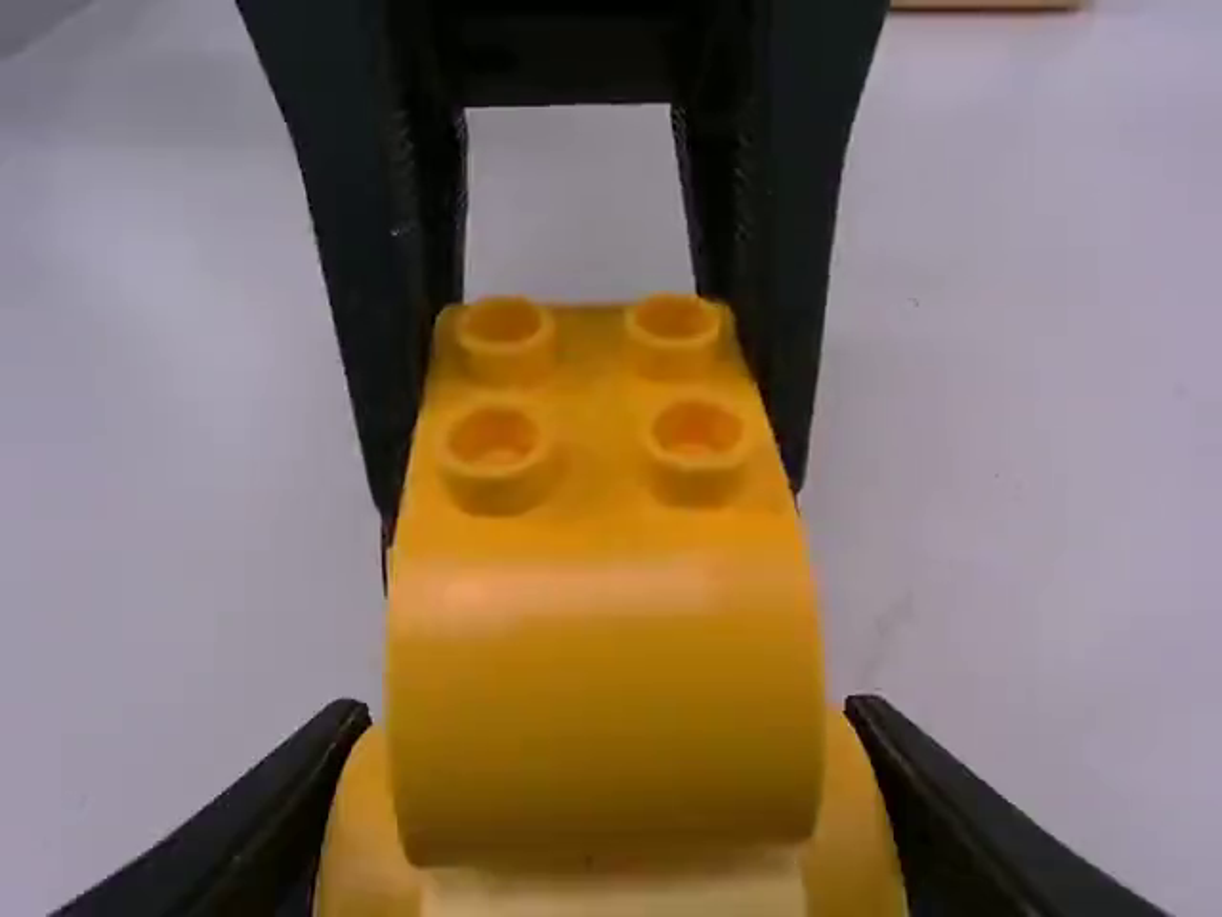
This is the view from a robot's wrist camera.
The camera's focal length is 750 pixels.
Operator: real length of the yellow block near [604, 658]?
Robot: About 0.052 meters.
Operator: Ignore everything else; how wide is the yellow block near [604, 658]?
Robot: About 0.031 meters.
